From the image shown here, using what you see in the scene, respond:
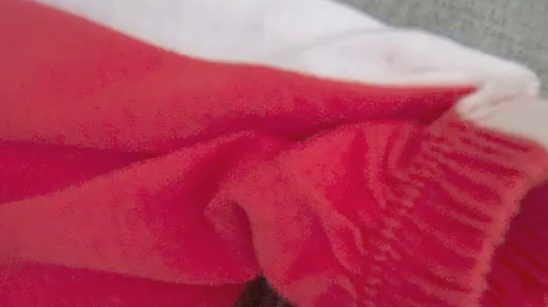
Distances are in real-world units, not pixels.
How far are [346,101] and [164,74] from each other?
33 mm

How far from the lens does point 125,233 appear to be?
9.5 cm

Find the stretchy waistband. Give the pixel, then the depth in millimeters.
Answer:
(444, 267), 68 millimeters

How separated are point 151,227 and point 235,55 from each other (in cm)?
3.4

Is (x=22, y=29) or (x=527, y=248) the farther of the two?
(x=22, y=29)

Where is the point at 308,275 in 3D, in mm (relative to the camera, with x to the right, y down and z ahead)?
(5, 19, 81)

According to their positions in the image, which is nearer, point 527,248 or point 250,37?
point 527,248

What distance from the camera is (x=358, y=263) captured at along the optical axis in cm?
7.7

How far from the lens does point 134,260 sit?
95mm

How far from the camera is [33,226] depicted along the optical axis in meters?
0.099

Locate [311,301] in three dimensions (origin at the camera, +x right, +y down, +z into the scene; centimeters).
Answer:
(0.6, 2.3, 8.0)

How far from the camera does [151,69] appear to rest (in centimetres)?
9.9

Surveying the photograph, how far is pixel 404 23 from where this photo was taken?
0.317 feet

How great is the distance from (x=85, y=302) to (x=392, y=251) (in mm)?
61

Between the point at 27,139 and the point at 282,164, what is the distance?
5.0cm

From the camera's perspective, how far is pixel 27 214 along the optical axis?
0.327 feet

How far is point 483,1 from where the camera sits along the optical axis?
94mm
